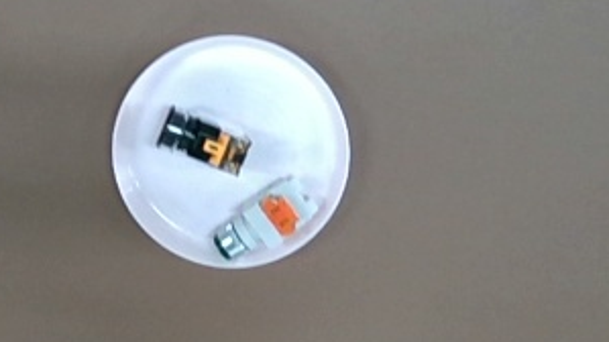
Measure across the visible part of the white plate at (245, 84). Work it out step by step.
Physical size ≈ 18.5 cm
Edge pixels: (113, 151), (349, 151)
Size in the image = 349 - 113 = 236 px
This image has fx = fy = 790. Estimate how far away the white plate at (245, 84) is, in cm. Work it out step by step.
Distance = focal length · physical size / size in the image = 790 · 18.5 / 236 = 61.9 cm
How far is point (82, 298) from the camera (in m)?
0.67
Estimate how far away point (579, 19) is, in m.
0.59
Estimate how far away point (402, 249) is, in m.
0.64
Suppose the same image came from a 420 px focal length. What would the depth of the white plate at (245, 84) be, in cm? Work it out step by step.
Distance = focal length · physical size / size in the image = 420 · 18.5 / 236 = 32.9 cm
